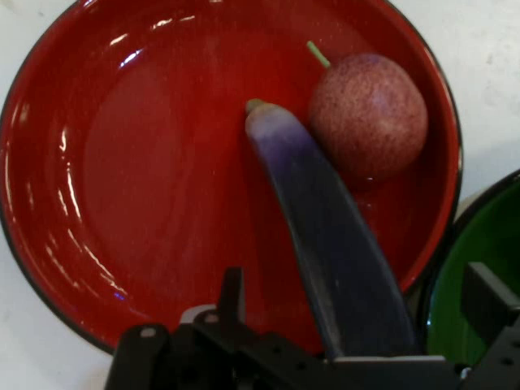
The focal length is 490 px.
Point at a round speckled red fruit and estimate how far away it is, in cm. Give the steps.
Position in the image: (366, 114)
Opposite edges: (334, 64), (405, 169)
Size in the image = sqrt((405 - 334)^2 + (169 - 64)^2) = 127 px
True size ≈ 6.5 cm
Distance from the camera = focal length * true size / size in the image = 490 * 6.5 / 127 = 25.1 cm
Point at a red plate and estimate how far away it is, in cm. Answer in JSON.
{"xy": [146, 162], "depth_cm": 28.9}
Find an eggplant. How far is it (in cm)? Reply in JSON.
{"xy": [326, 219], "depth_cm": 21.1}
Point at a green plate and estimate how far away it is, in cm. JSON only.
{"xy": [478, 244], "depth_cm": 25.9}
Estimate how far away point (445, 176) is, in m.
0.253
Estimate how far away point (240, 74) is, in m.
0.304
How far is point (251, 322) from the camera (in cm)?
25.9
